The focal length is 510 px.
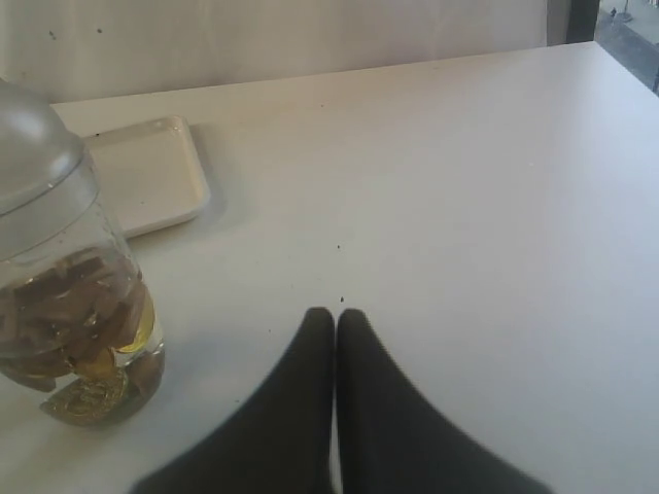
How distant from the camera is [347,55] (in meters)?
0.637

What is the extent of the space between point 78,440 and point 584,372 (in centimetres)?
27.7

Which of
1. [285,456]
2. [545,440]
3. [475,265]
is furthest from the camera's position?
[475,265]

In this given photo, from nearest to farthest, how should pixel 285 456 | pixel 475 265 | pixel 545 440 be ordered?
1. pixel 285 456
2. pixel 545 440
3. pixel 475 265

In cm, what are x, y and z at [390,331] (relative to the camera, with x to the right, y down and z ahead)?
(3.9, 6.6, 31.3)

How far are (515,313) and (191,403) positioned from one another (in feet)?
0.654

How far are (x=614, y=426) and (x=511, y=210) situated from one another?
181 mm

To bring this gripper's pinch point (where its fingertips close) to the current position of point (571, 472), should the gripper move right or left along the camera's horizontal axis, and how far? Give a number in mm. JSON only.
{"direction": "right", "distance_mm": 109}

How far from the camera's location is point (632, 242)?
34.6 cm

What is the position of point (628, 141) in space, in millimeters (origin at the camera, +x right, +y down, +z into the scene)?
(262, -72, 446)

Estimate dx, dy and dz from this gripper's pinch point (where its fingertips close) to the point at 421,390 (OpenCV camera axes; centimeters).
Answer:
(4.9, 5.6, 15.6)

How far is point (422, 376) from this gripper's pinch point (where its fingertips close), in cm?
17.9

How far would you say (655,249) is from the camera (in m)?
0.338

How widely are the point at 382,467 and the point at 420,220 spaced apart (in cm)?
34.5

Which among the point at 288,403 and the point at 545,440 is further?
the point at 545,440

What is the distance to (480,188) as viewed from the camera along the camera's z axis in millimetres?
420

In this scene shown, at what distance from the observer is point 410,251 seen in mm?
369

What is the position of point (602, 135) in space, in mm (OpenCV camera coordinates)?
(246, -80, 459)

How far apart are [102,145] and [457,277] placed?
0.421 m

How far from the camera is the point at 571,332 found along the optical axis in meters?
0.294

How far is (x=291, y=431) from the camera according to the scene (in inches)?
2.72

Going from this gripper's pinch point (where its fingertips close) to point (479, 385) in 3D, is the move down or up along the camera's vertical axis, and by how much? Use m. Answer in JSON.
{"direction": "down", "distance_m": 0.053}

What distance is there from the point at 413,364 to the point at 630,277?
152 millimetres

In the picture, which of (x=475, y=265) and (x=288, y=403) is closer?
(x=288, y=403)

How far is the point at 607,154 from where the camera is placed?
0.435m

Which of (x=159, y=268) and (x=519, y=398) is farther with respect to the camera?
(x=159, y=268)

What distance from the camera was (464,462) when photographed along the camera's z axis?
0.062 metres
